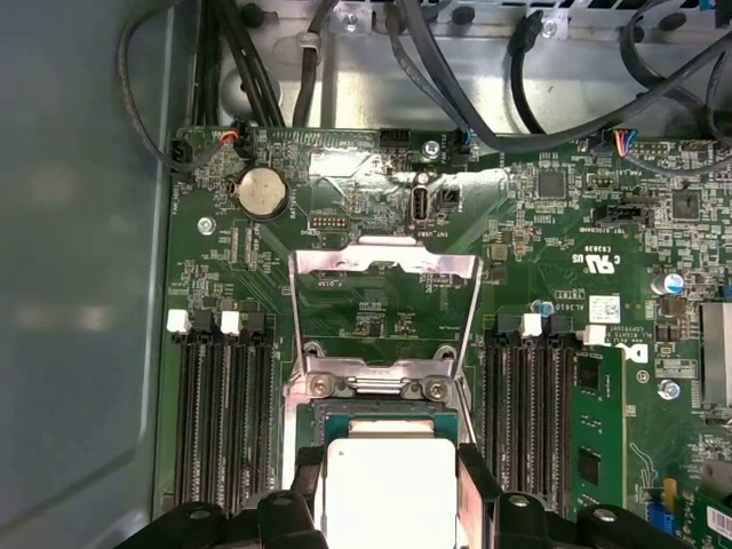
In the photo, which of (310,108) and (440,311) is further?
(310,108)

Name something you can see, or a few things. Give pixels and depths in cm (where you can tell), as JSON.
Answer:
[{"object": "coin battery", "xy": [261, 192], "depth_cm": 18.7}, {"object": "cpu cover", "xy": [383, 259]}]

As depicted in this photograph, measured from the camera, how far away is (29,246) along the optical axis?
0.381 feet

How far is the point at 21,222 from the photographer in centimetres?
11.3

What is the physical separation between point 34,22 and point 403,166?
5.10 inches

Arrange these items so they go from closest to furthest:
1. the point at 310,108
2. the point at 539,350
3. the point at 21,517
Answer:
the point at 21,517, the point at 539,350, the point at 310,108

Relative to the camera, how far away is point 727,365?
0.179m

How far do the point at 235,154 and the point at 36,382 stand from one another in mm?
115

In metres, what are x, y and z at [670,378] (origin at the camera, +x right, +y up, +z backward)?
(0.128, -0.041, -0.187)

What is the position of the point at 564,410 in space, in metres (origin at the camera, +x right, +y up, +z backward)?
(0.080, -0.052, -0.180)

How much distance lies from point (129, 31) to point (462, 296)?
0.519 ft

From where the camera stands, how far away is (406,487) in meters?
0.145

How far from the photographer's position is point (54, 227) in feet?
0.412

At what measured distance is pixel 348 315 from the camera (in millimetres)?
189

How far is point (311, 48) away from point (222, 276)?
0.376 feet

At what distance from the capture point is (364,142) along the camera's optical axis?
195 millimetres

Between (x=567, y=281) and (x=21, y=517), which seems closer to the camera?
(x=21, y=517)

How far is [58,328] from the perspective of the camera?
12.8 centimetres
